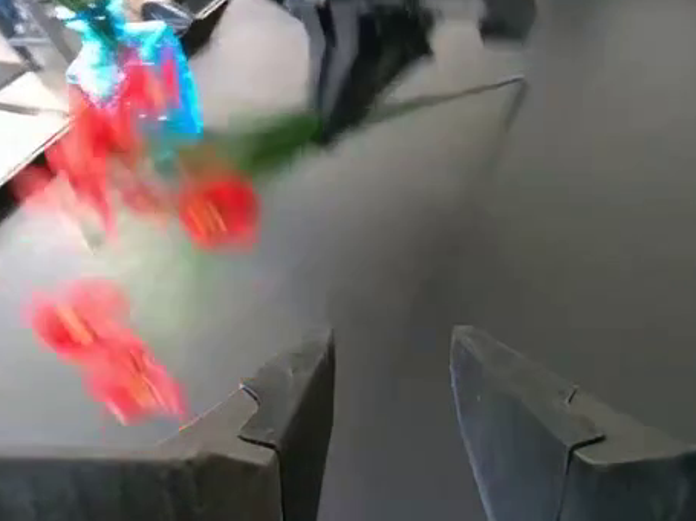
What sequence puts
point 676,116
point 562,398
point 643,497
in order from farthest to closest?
point 676,116 > point 562,398 > point 643,497

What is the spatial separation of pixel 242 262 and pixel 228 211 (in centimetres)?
6.7

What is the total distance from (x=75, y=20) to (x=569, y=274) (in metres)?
0.37

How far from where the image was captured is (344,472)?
0.22 metres

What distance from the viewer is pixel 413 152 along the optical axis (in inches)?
13.80

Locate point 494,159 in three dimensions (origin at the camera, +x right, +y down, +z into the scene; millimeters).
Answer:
(96, -66, 323)

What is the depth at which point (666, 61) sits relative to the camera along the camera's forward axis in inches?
13.41

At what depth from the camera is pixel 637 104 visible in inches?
12.64

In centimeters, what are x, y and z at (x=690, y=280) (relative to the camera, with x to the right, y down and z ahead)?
(16.4, 1.0, 23.3)

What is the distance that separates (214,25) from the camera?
60.8 cm

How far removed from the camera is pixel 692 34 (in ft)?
1.16

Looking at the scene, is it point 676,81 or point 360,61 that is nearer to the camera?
point 360,61

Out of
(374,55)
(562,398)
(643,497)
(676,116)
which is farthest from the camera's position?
(676,116)

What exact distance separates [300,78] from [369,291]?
26.7cm

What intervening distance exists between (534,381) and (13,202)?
0.52 m

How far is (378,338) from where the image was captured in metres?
0.26

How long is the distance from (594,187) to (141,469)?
0.30m

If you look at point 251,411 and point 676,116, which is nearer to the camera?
point 251,411

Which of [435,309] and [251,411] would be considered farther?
[435,309]

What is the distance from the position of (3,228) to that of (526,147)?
0.44 metres

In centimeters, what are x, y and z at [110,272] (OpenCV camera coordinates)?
(-17.1, 0.9, 35.7)

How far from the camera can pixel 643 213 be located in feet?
0.87

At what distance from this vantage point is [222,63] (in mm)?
534
